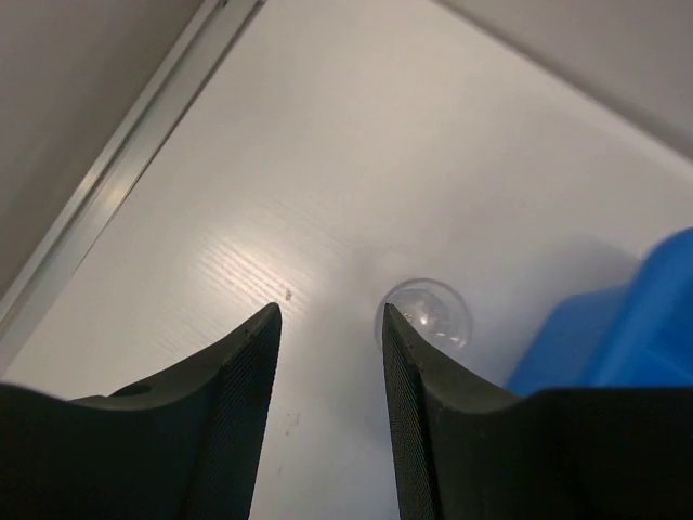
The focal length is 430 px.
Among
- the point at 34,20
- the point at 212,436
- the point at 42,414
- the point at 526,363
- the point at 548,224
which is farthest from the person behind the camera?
the point at 548,224

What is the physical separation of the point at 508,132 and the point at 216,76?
0.262 meters

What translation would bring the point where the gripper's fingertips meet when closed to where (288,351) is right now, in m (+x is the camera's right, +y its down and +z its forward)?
(-0.041, 0.055, 0.198)

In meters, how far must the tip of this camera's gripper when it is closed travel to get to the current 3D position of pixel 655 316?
0.177

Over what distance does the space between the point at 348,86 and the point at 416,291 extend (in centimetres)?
19.0

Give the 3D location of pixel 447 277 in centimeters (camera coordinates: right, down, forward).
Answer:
(8.6, 1.2, 36.0)

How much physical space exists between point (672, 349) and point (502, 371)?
0.128 metres

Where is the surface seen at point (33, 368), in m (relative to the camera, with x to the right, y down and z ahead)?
(-0.252, 0.084, 0.338)

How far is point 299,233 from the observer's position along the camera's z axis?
35.9 centimetres

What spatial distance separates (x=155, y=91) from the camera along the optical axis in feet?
1.233

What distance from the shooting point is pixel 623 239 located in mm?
370

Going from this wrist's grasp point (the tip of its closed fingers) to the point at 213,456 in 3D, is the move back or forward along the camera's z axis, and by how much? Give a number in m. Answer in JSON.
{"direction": "back", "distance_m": 0.076}

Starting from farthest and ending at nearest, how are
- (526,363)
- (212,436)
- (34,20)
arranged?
1. (526,363)
2. (34,20)
3. (212,436)

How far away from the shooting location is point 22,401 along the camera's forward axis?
0.035 meters

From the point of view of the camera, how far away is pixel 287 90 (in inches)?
14.63

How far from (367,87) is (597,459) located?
15.12 inches

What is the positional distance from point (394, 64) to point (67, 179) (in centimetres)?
30.0

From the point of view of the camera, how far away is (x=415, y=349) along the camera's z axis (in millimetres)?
101

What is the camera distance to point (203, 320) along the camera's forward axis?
34.7 cm

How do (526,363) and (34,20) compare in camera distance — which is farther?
(526,363)

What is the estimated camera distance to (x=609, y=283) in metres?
0.365

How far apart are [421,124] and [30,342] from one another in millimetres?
374

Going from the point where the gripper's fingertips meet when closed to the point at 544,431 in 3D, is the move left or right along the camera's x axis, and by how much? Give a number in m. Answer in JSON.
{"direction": "right", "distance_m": 0.022}

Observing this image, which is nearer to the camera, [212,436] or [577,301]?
[212,436]

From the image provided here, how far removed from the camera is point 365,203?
14.33 inches

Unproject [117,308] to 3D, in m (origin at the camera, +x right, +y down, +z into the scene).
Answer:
(-0.188, 0.036, 0.346)

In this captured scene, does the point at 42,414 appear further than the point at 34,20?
No
